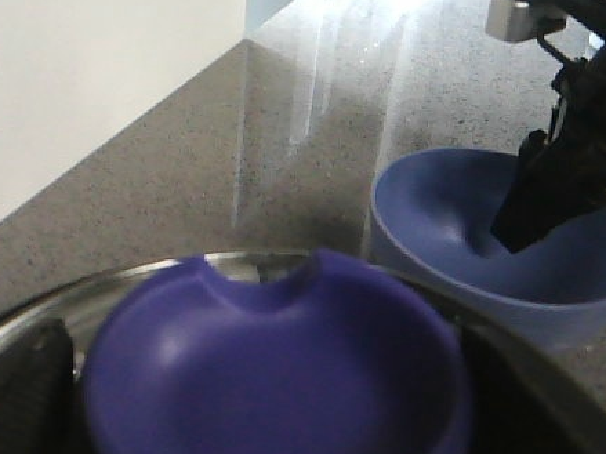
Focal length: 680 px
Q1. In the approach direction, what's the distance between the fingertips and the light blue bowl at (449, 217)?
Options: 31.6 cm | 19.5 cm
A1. 31.6 cm

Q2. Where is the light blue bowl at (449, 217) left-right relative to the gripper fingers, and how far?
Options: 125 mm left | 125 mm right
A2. 125 mm right

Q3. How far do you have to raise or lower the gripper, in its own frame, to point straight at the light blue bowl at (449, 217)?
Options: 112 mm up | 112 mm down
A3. 112 mm down

